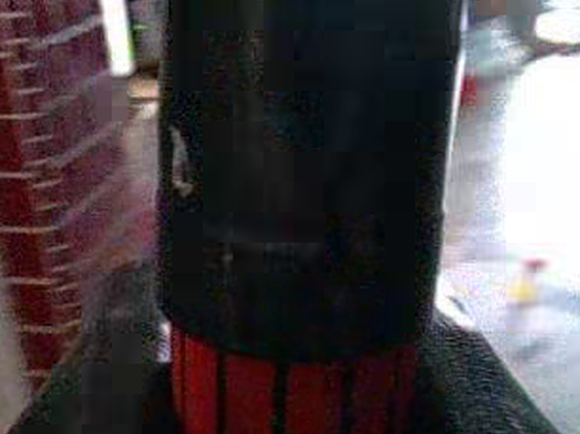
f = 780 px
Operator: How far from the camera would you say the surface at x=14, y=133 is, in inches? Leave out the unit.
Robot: 23.6
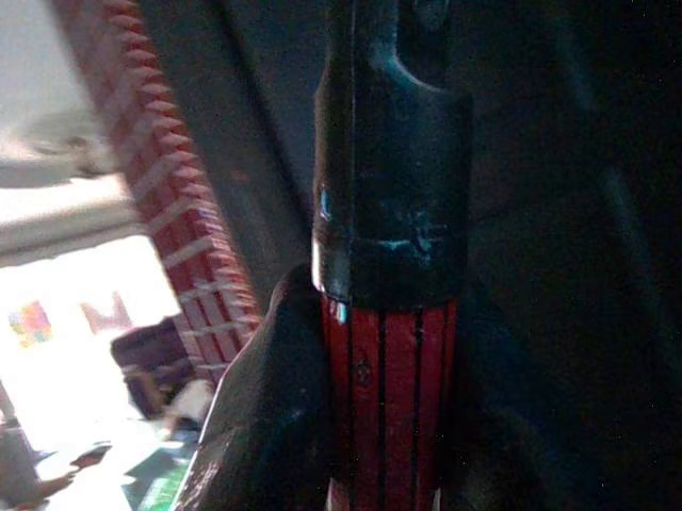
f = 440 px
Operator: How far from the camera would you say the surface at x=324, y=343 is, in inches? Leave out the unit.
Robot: 2.6
